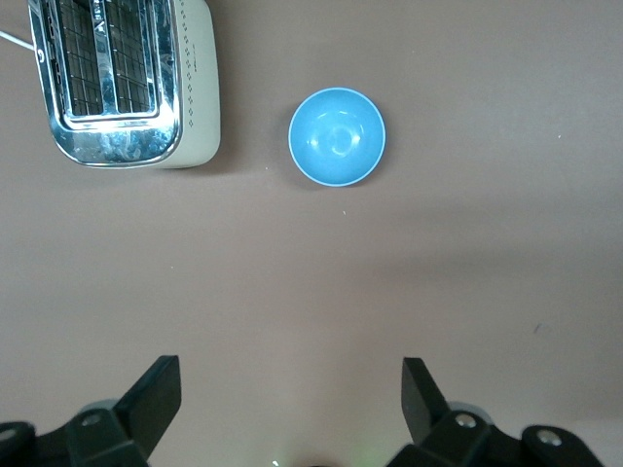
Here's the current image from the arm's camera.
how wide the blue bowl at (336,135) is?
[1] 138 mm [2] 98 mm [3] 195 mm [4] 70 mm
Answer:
[1]
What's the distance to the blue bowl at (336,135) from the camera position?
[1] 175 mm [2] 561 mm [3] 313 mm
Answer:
[2]
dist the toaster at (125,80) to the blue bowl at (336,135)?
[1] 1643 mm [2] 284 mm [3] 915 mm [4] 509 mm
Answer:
[2]
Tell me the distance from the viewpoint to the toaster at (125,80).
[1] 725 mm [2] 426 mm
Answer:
[2]
